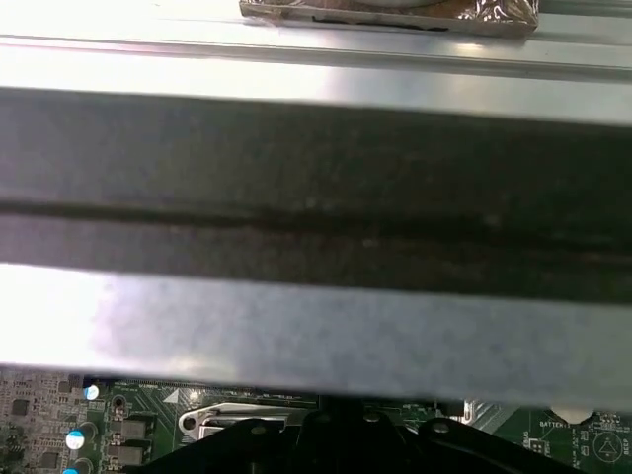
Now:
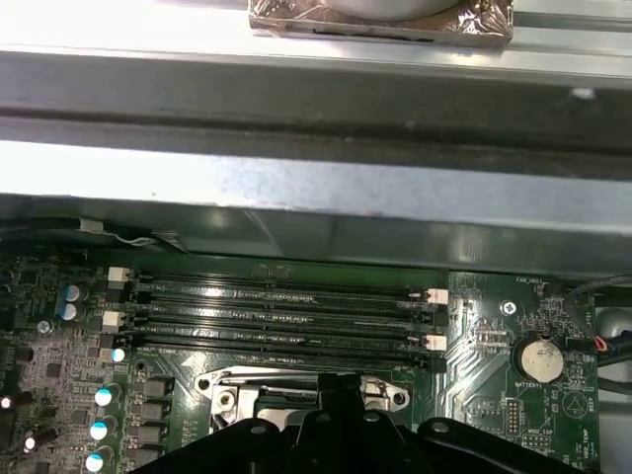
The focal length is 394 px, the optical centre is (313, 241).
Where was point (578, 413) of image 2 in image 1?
[611, 456]
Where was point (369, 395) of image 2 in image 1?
hidden
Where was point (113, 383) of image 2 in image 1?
[87, 422]
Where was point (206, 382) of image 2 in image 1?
[192, 421]
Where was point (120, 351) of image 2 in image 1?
[94, 388]
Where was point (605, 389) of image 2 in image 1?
out of view
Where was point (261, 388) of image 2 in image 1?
hidden
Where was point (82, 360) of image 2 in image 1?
[52, 396]
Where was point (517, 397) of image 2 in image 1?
[542, 438]
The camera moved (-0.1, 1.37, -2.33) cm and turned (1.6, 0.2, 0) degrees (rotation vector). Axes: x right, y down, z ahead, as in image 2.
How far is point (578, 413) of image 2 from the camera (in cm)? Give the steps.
In image 1: (611, 456)
Lens distortion: small
Without the rotation = (611, 456) rotated by (-1.6, -0.2, 0) degrees = (614, 470)
Parallax in y = 470 - 413 = 57 px
Pixels from centre = 470 - 241 = 229 px
Depth = (focal length * move down - pixels from centre * move ahead) / parallax = (394 * 1.37 - 229 * (-2.33)) / 57 = (539.78 - (-533.57)) / 57 = 1073.35 / 57 = 18.8 cm
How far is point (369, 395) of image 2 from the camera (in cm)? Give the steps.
In image 1: hidden, so can't triangulate
Estimated depth: about 18.2 cm
